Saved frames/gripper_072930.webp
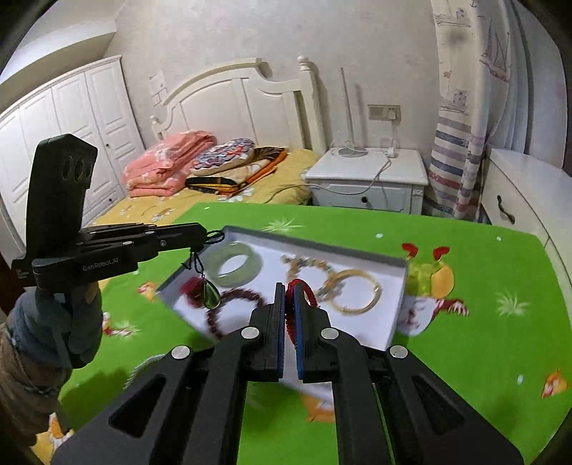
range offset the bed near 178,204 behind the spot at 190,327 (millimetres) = 793
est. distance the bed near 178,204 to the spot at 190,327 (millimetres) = 951
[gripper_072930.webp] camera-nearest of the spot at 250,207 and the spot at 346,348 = spot at 346,348
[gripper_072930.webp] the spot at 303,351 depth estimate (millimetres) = 73
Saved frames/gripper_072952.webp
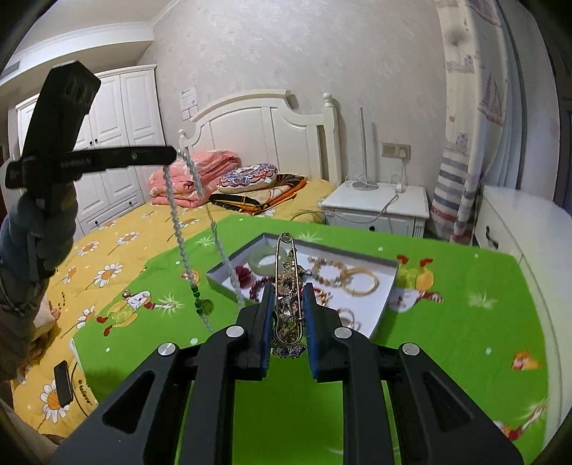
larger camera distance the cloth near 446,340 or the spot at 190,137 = spot at 190,137
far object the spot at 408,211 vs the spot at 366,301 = spot at 408,211
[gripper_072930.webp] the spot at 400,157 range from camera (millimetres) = 918
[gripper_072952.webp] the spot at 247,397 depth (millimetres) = 204
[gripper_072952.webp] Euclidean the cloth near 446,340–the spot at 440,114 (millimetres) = 1210
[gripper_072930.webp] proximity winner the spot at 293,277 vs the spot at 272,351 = spot at 272,351
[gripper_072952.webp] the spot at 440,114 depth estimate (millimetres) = 858
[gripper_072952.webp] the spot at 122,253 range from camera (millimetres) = 940
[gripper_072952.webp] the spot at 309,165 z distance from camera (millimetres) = 1408
